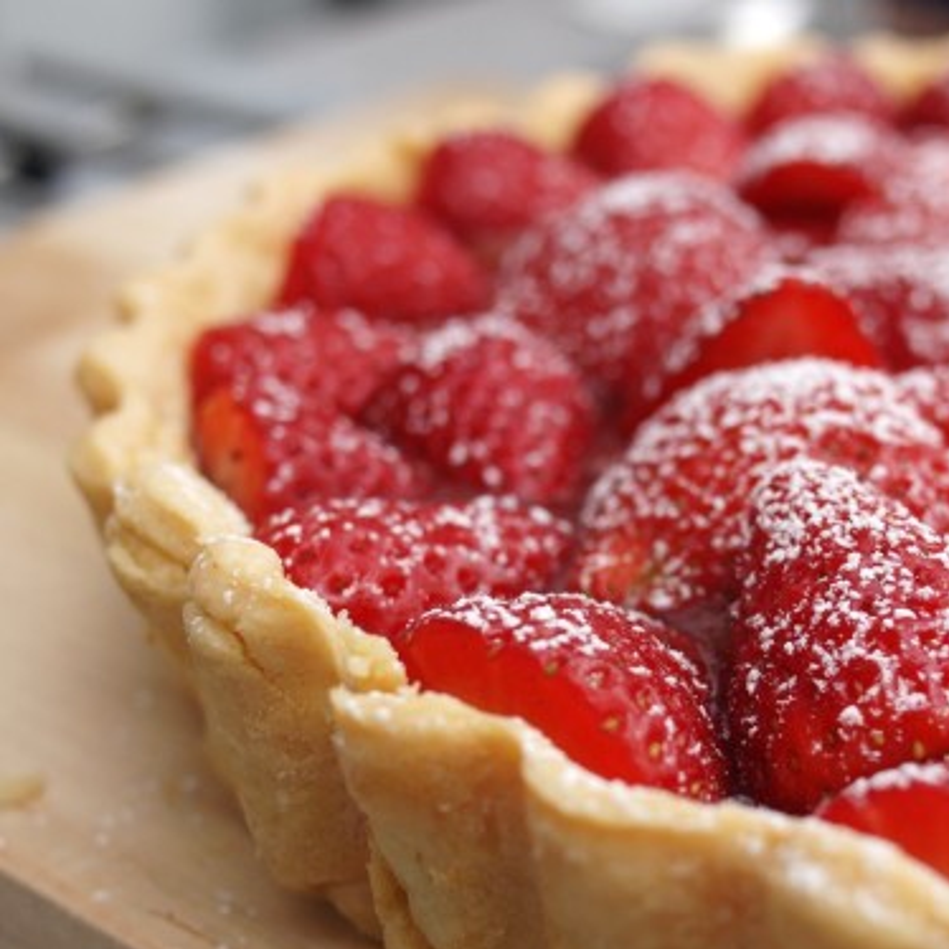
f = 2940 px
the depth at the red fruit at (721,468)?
Around 10.6 in.

